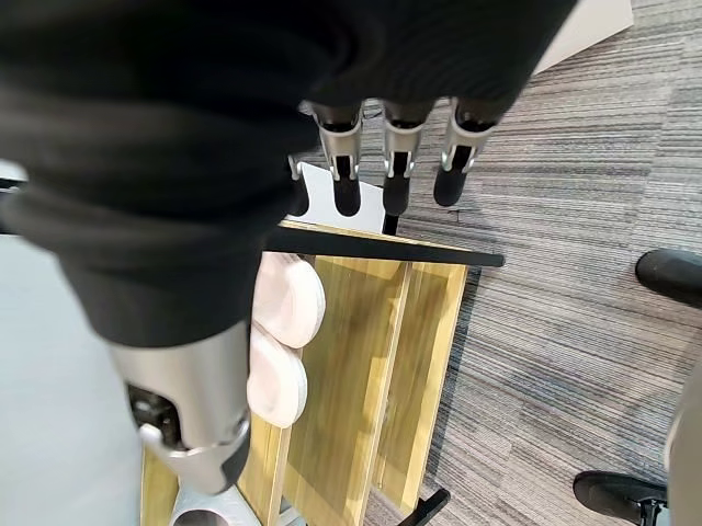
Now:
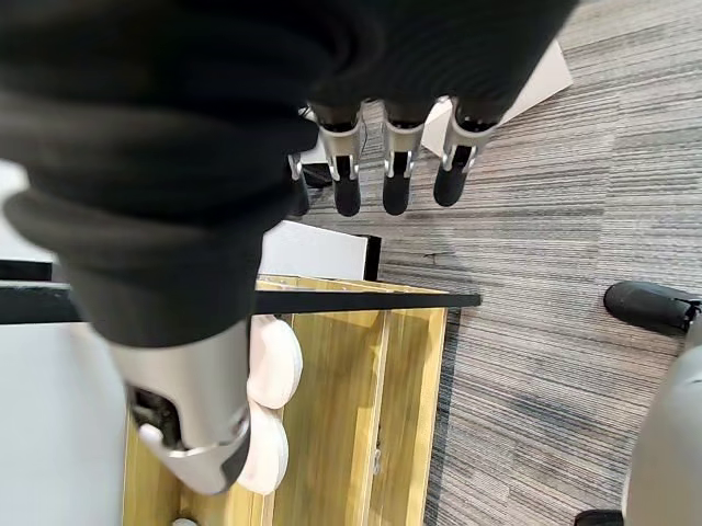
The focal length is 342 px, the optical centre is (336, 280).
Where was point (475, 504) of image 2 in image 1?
[476, 456]
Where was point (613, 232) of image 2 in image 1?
[656, 196]
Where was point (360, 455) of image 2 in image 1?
[371, 402]
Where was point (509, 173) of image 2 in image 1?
[550, 124]
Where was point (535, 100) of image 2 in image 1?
[589, 41]
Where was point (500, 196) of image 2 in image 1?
[537, 150]
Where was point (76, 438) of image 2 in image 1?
[98, 367]
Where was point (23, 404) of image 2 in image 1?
[47, 331]
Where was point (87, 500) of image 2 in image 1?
[109, 424]
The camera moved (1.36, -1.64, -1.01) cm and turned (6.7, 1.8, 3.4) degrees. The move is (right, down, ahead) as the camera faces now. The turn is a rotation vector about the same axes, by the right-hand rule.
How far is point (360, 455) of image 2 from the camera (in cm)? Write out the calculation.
In image 1: (371, 402)
Lens distortion: small
Corrected for the turn = (371, 402) rotated by (-6.7, -1.8, -3.4) degrees = (370, 447)
Shift in x = 370 − 360 = 10 px
Pixels from centre = 370 − 336 = 34 px
Depth = (focal length × move right − pixels from centre × move ahead) / shift = (342 × 1.36 − 34 × (-1.01)) / 10 = (465.12 − (-34.34)) / 10 = 499.46 / 10 = 49.9 cm
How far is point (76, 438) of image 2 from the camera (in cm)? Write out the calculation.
In image 1: (98, 367)
Lens distortion: small
Corrected for the turn = (98, 367) rotated by (-6.7, -1.8, -3.4) degrees = (79, 429)
Shift in y = 429 − 438 = -9 px, too small to triangulate
Depth ≈ 41.0 cm
